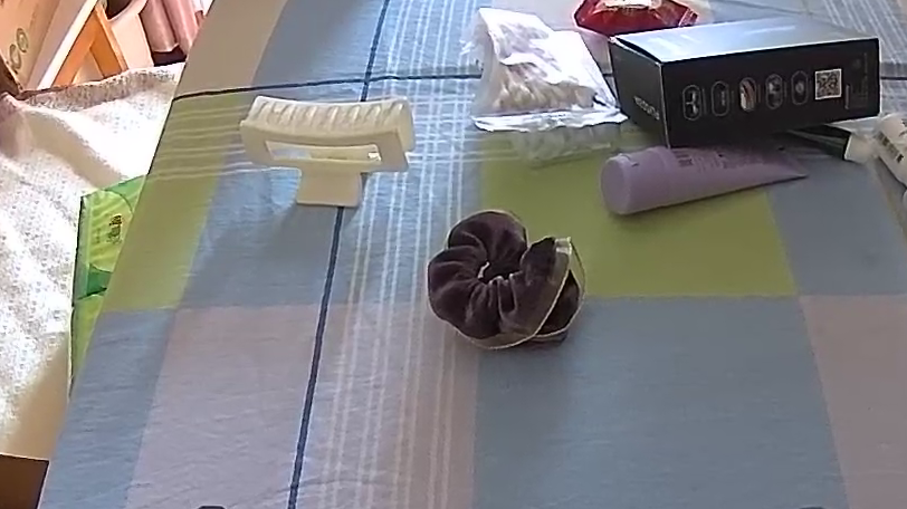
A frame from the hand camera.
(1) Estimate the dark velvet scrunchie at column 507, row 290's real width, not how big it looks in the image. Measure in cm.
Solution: 6.4
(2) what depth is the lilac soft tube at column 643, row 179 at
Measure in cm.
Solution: 39.4
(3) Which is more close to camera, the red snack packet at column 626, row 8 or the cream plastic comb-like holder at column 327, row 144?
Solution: cream plastic comb-like holder
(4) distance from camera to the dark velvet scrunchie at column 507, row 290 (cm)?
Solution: 34.0
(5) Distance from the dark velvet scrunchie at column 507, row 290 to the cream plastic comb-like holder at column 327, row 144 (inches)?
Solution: 5.3
